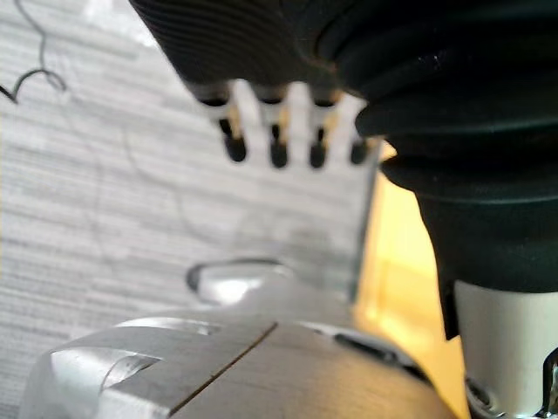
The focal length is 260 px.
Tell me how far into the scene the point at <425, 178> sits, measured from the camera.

The depth is 0.060 m.

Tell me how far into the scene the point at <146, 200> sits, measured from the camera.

The depth is 0.515 m.

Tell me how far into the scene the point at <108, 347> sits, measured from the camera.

The depth is 0.095 m.

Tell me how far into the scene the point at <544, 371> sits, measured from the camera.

The depth is 0.066 m.

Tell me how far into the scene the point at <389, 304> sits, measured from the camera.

The depth is 0.386 m.

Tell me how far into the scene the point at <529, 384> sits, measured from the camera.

The depth is 0.067 m.

